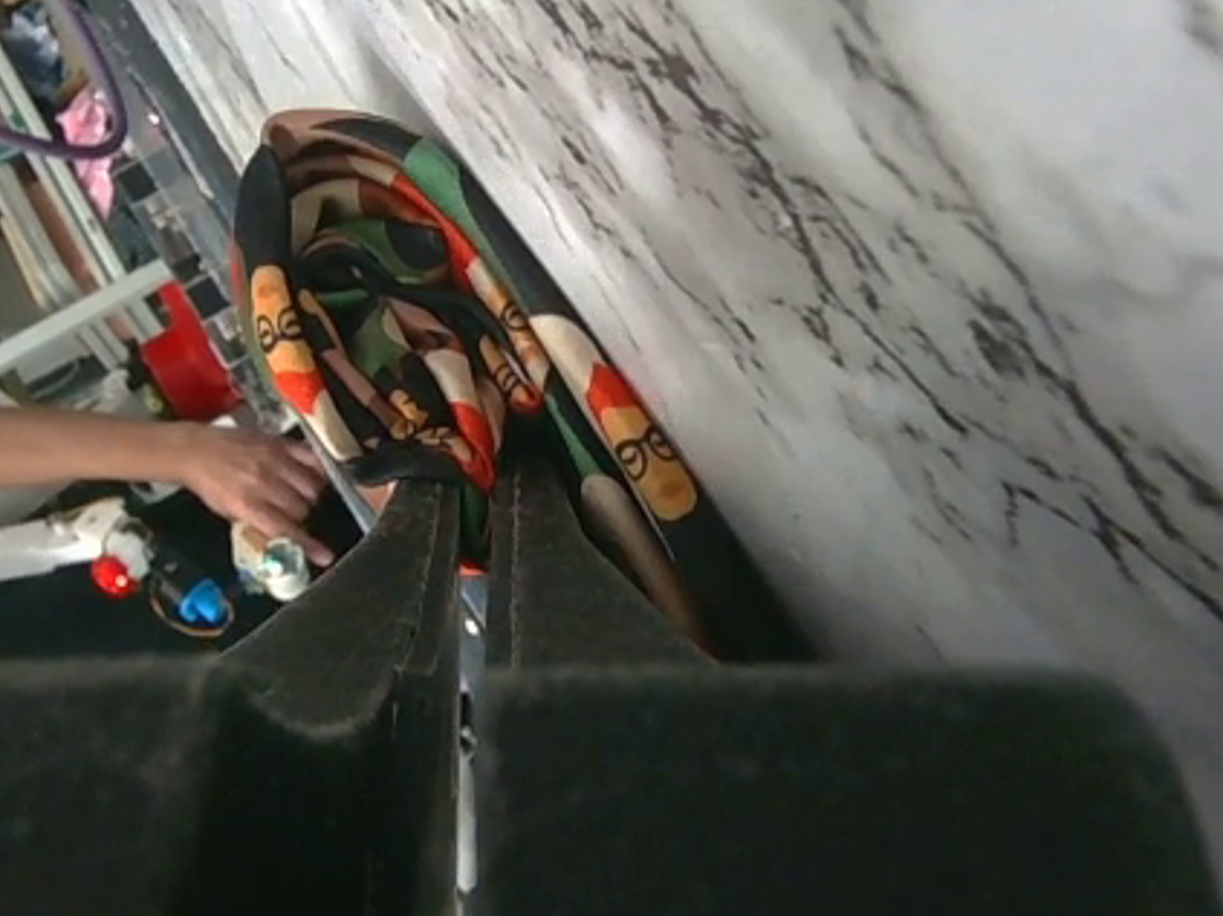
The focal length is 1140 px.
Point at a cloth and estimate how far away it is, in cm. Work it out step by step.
Position in the image: (400, 310)
Endpoints: (357, 481), (572, 310)
Apparent size = √((572 - 357)² + (481 - 310)²) = 275 px
True size ≈ 3.1 cm
Depth = focal length × true size / apparent size = 1140 × 3.1 / 275 = 12.9 cm
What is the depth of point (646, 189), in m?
0.086
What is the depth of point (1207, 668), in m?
0.057
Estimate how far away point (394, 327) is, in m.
0.134
